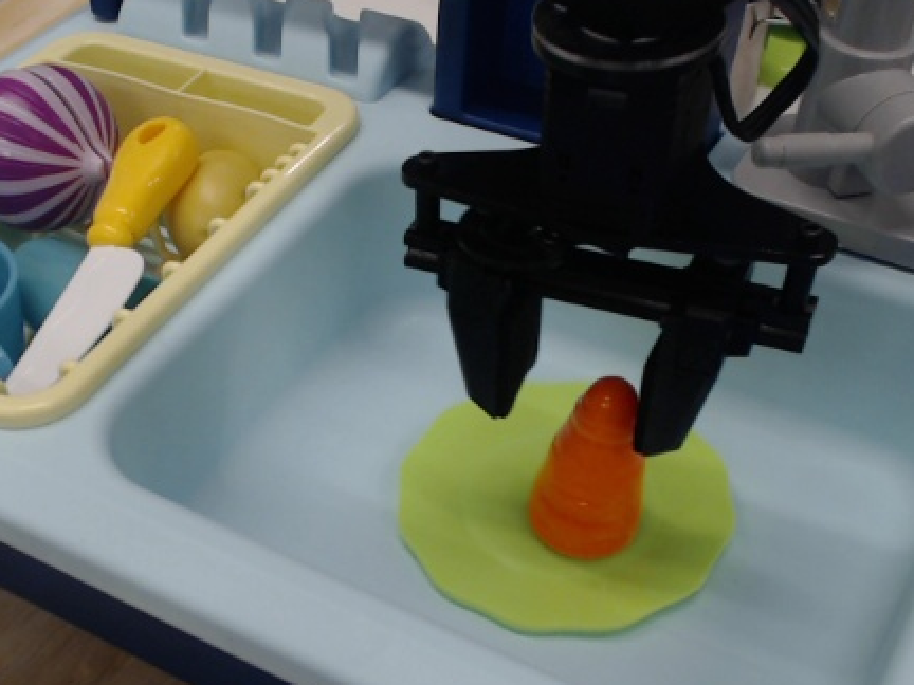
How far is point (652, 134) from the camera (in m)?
0.27
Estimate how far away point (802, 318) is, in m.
0.29
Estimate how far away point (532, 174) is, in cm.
31.0
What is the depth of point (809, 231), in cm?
28.7
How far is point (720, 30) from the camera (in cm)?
26.1
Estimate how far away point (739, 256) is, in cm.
28.6
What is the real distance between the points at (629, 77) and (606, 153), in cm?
2.5
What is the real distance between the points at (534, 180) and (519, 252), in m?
0.02
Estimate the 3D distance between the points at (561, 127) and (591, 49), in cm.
2.3
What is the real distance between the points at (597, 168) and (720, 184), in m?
0.04
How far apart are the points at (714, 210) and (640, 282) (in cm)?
2.4
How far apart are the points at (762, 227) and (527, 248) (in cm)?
5.8
